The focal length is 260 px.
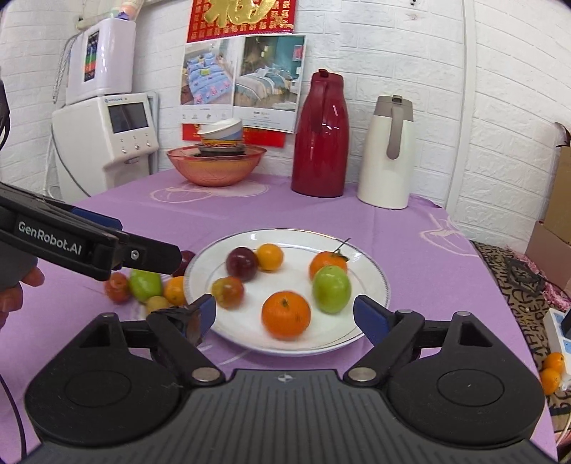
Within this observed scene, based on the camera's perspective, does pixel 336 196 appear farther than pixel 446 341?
Yes

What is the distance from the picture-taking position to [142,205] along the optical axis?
492 millimetres

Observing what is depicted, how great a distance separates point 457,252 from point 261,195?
41.9 cm

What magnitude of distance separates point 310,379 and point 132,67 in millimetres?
1015

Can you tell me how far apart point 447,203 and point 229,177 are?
0.57 metres

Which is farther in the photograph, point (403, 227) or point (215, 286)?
point (403, 227)

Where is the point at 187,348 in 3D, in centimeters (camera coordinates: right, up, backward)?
(-2.8, -3.2, -6.6)

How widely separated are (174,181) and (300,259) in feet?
1.64

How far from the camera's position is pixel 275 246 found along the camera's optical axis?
0.29 m

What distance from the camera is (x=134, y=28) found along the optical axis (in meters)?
0.59

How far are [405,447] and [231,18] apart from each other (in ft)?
2.91

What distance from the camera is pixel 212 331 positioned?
0.719ft

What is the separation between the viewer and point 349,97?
0.61 meters

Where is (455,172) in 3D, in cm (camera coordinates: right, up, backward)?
(44.8, 15.8, -58.8)

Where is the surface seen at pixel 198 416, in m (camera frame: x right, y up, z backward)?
(-0.017, -0.036, -0.041)

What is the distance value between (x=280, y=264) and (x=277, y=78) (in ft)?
1.82

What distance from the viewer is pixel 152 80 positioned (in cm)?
74.1

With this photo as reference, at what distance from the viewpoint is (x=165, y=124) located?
79.5cm

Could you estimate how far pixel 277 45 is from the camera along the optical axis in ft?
1.92

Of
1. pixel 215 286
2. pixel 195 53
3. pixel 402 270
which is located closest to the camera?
pixel 215 286

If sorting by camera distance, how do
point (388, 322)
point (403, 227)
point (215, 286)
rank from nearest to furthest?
point (388, 322) < point (215, 286) < point (403, 227)

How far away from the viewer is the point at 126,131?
678 millimetres

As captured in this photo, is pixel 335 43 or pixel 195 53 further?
pixel 195 53
